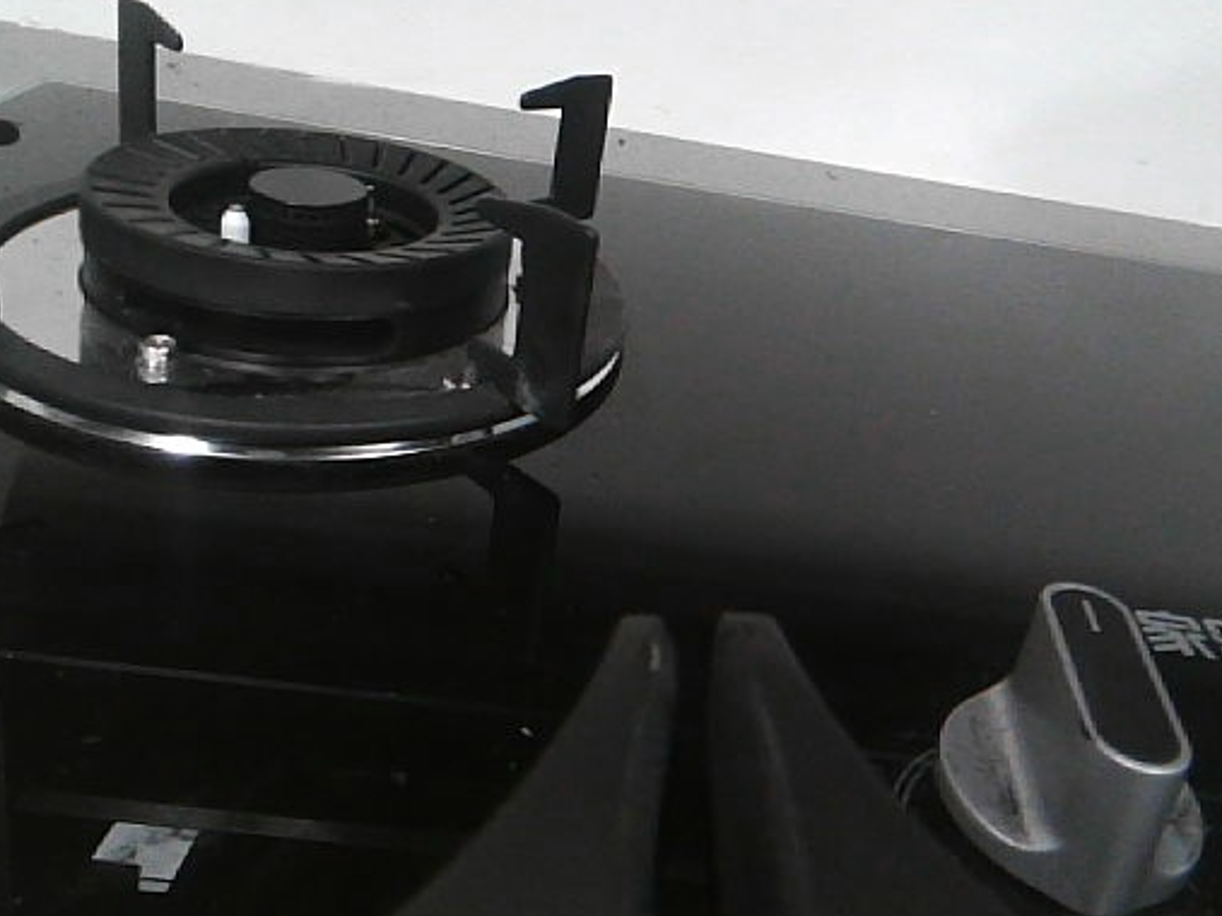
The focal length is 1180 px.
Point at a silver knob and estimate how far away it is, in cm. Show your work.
Location: (1066, 760)
Edge pixels: (1012, 871), (1158, 679)
Size in the image = sqrt((1158 - 1012)^2 + (871 - 679)^2) = 241 px
Real size ≈ 3.6 cm
Depth = focal length * real size / size in the image = 1180 * 3.6 / 241 = 17.6 cm
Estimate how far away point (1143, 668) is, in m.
0.180
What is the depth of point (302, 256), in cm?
28.2
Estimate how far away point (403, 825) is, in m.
0.181
